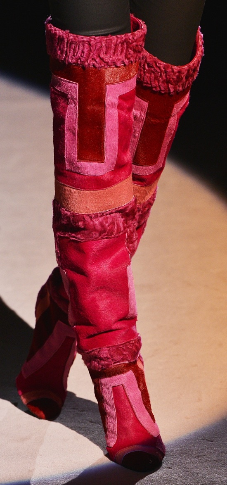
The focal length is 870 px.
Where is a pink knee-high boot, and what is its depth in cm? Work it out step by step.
Pixel: (100, 225)
Edge pixels: (83, 39), (124, 463)
Apparent size = sqrt((124 - 83)^2 + (463 - 39)^2) = 426 px
Actual size: about 71.7 cm
Depth = focal length * actual size / apparent size = 870 * 71.7 / 426 = 146.4 cm
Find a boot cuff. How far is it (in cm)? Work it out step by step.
Pixel: (96, 46)
Edge pixels: (46, 46), (143, 46)
Apparent size = 143 - 46 = 97 px
Actual size: about 15.2 cm
Depth = focal length * actual size / apparent size = 870 * 15.2 / 97 = 136.3 cm
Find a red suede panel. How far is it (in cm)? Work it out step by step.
Pixel: (98, 291)
Edge pixels: (90, 241), (107, 346)
Apparent size = sqrt((107 - 90)^2 + (346 - 241)^2) = 106 px
Actual size: about 18.1 cm
Depth = focal length * actual size / apparent size = 870 * 18.1 / 106 = 148.6 cm
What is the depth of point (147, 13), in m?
1.538
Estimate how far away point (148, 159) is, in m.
1.618
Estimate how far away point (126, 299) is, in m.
1.502
